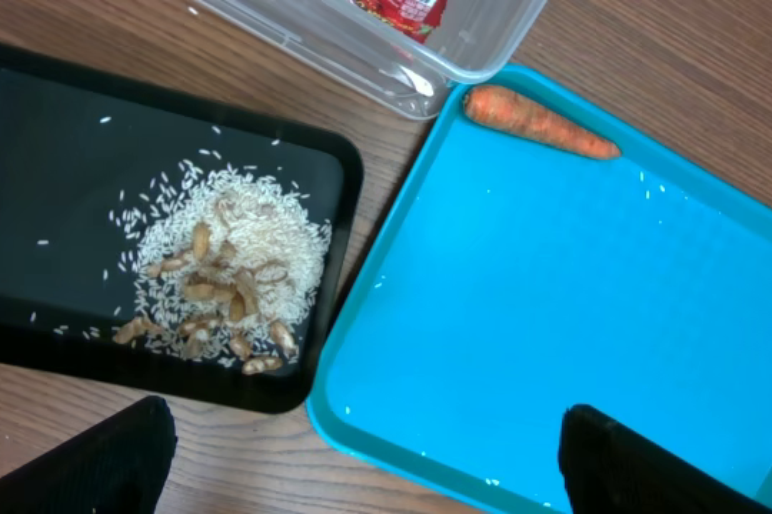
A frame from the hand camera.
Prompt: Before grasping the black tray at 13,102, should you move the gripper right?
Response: No.

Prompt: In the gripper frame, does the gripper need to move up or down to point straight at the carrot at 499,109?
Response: up

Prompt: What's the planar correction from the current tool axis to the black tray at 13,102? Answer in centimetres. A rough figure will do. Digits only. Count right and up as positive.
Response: [-23, 3]

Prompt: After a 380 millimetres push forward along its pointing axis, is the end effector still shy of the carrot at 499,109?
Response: No.

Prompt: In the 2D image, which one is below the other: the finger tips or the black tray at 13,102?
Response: The finger tips.

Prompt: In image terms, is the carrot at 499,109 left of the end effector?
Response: No.

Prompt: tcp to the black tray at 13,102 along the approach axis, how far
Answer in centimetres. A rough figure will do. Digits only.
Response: 24

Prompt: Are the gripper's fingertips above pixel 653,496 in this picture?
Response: Yes.

